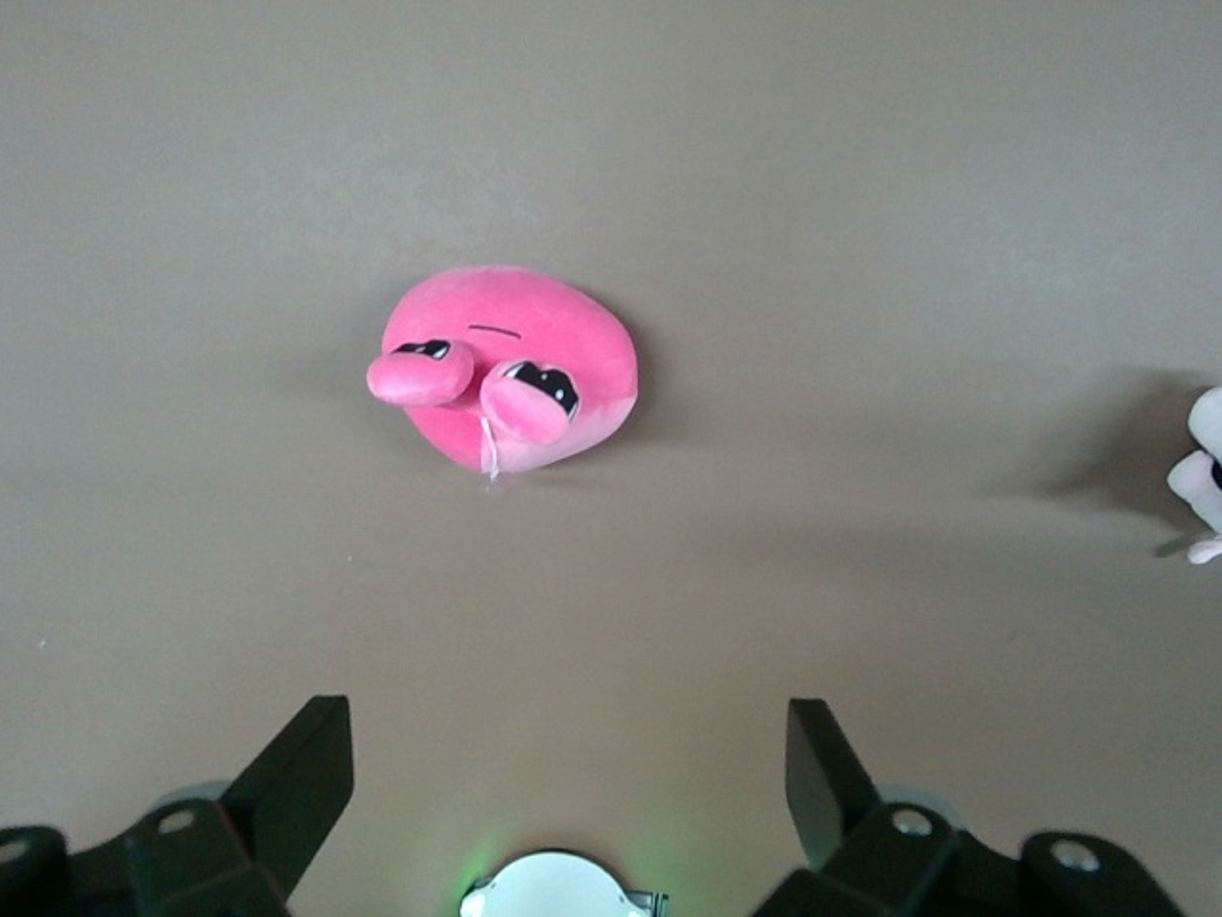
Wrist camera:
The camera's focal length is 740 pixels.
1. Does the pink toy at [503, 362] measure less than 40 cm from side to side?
yes
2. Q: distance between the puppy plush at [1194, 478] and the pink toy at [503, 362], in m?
~0.530 m
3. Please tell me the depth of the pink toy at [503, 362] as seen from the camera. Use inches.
Its depth is about 17.4 in.
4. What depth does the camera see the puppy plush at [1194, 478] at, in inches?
Looks like 22.1 in.
